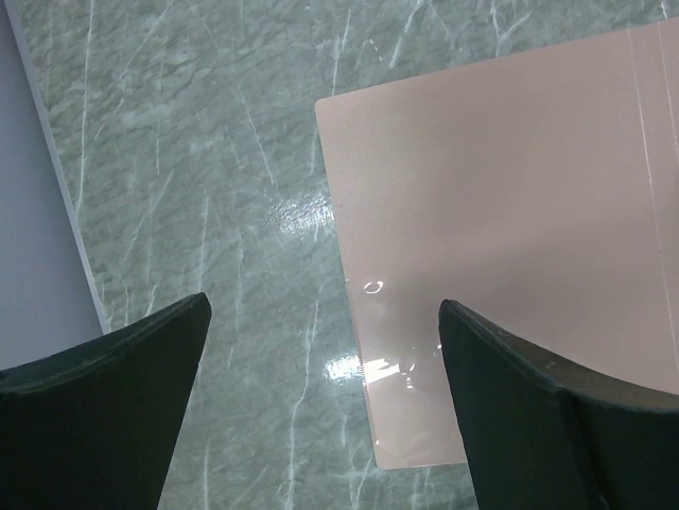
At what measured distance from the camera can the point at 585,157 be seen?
12.04 inches

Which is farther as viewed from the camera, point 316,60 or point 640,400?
point 316,60

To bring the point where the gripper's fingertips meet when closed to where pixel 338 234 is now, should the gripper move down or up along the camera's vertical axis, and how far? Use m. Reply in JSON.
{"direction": "up", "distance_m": 0.037}

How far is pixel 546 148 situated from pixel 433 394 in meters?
0.210

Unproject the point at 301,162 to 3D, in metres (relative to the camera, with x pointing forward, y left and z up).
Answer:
(0.342, 0.030, 0.079)

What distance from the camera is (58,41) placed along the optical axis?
14.72 inches

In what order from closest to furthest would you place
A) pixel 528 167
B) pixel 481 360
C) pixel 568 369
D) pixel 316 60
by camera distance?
1. pixel 568 369
2. pixel 481 360
3. pixel 528 167
4. pixel 316 60

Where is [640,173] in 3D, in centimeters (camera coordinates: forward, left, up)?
(30.0, -22.1, 6.1)

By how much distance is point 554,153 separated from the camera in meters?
0.309

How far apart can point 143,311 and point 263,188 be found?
158 millimetres

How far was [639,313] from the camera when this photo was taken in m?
0.305

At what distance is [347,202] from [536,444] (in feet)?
0.898

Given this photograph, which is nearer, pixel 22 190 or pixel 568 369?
pixel 568 369

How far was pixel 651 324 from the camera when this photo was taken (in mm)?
304

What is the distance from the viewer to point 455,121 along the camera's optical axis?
320 mm

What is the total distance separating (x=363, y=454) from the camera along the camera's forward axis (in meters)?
0.347

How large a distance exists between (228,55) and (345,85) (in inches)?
4.10

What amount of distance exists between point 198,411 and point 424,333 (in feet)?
0.697

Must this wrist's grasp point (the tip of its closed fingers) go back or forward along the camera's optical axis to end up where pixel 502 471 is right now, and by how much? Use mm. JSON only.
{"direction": "back", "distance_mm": 57}

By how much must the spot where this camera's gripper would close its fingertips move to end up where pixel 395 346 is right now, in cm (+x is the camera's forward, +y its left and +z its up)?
(18.8, -5.2, -5.5)

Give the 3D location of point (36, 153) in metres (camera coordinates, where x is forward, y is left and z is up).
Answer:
(0.389, 0.286, 0.098)

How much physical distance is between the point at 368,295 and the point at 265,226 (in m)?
0.104

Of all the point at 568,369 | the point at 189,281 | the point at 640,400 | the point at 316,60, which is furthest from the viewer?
the point at 189,281

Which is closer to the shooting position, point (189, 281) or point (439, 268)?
point (439, 268)

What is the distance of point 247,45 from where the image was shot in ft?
1.130

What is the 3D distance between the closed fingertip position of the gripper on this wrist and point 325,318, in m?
0.199

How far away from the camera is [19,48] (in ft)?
1.262
